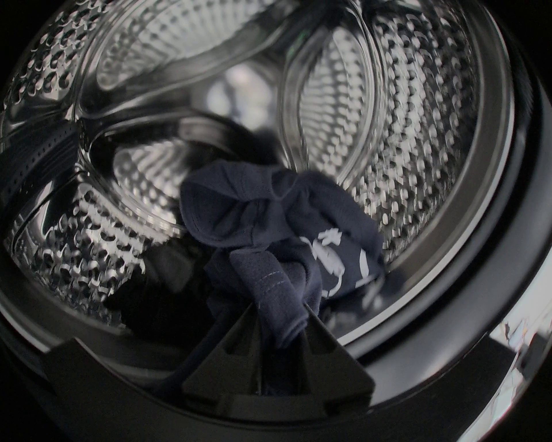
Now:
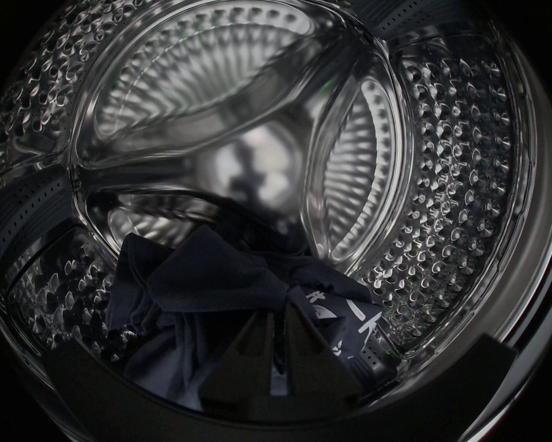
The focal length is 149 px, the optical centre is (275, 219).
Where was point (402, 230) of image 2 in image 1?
[376, 164]
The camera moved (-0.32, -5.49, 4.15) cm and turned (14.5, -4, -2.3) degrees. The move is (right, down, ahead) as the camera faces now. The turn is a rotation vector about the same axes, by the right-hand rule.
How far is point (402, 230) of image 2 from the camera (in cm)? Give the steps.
In image 1: (376, 164)
Lens distortion: too large to triangulate
Estimated depth ≈ 20.8 cm
